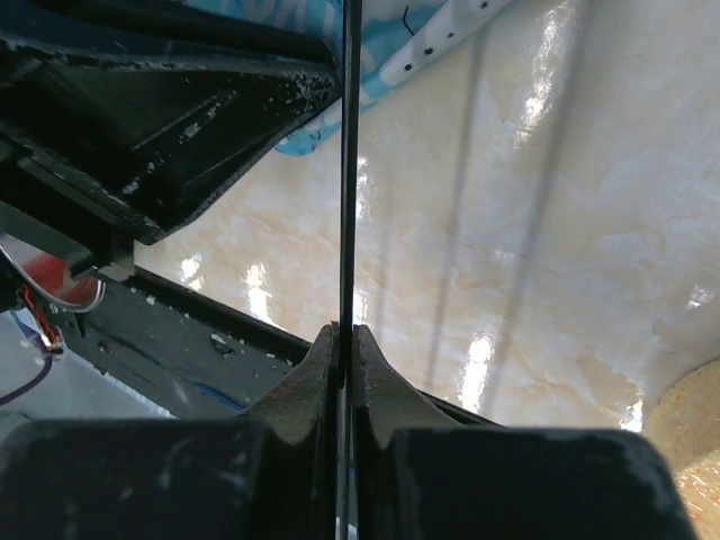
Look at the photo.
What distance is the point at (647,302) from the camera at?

~0.145 m

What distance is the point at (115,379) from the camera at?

~0.391 m

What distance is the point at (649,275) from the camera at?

~0.141 m

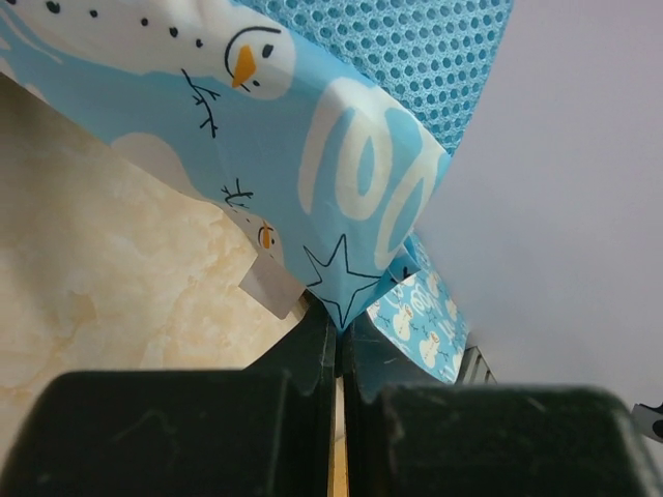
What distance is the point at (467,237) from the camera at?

~0.621 m

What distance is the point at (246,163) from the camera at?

~0.093 m

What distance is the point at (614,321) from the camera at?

~0.557 m

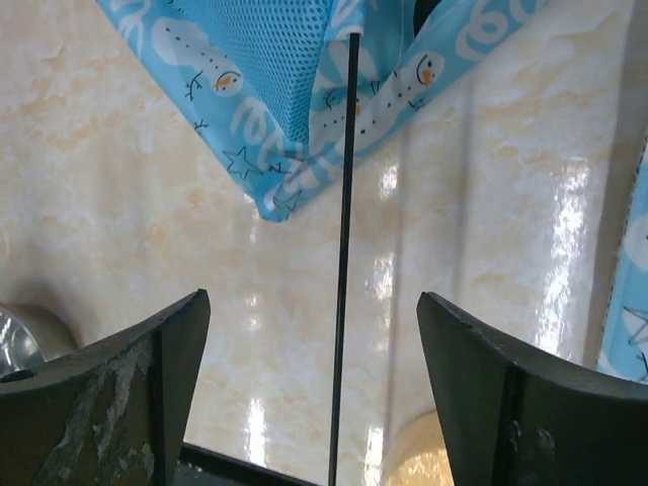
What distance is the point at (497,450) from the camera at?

~0.083 m

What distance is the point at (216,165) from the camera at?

~0.270 m

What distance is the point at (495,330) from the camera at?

~0.106 m

